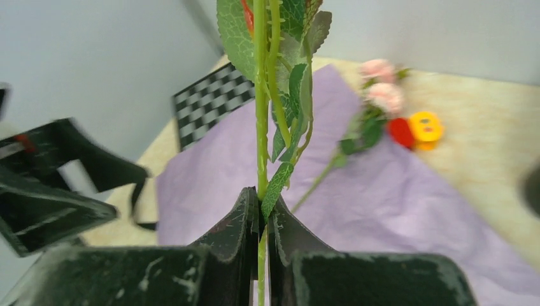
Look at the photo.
If you stretched a string from pixel (511, 83) straight to pixel (125, 241), how long would it be? No need to be exact.
About 844 mm apart.
If I'm looking through this camera, how far away is pixel (511, 83)? No need to be exact.
Pixel (511, 83) sits about 480 mm away.
the depth at pixel (99, 236)? No need to be exact.
Its depth is about 675 mm.
Is pixel (506, 39) further away from the camera than pixel (125, 241)? Return a boolean.
false
Would you say pixel (523, 74) or pixel (16, 266) is farther from the camera?
pixel (16, 266)
Guess how far pixel (377, 107) is from the lens. No need to be exact.
504 mm or so.
